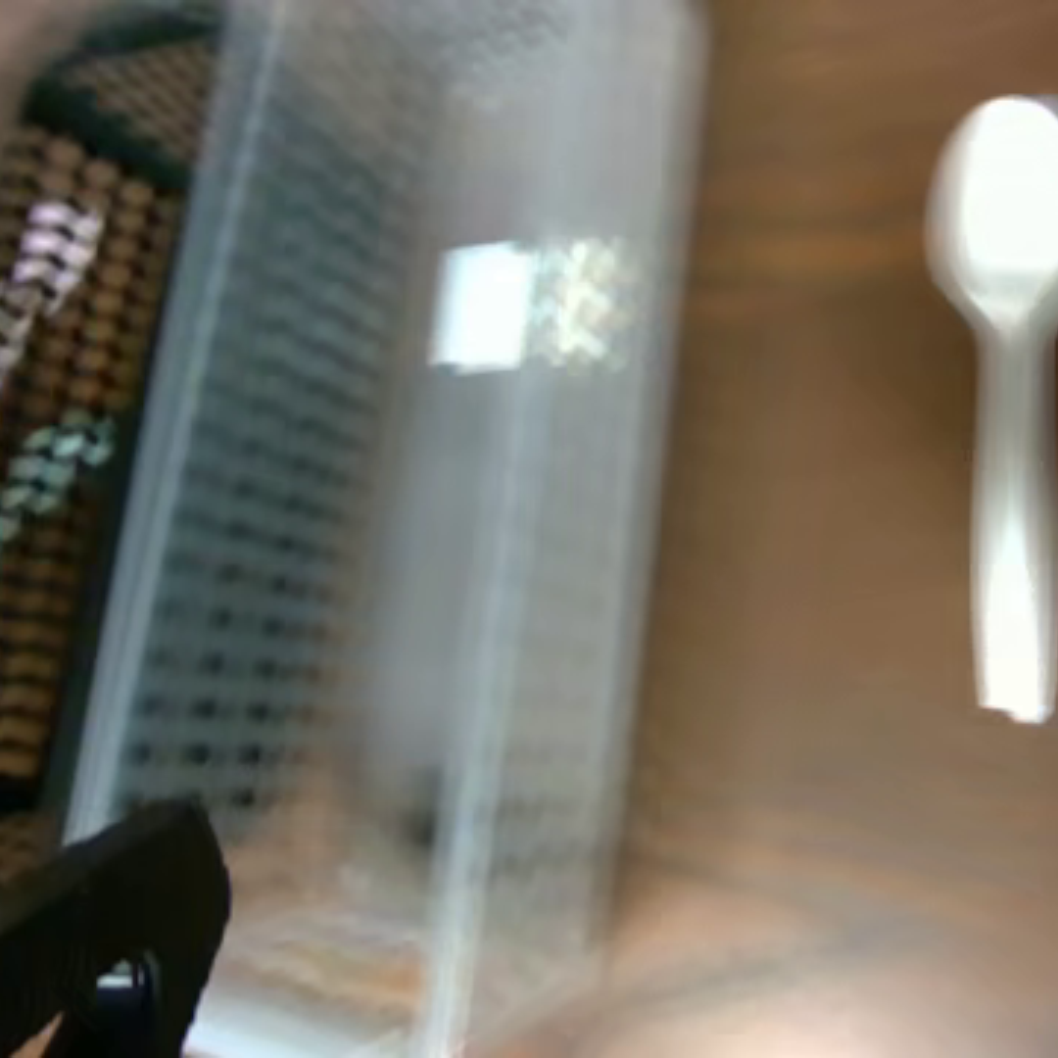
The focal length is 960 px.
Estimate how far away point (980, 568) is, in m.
0.255
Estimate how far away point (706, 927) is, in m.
0.265
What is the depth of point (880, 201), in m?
0.290
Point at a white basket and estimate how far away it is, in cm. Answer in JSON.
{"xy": [362, 674], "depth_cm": 32.7}
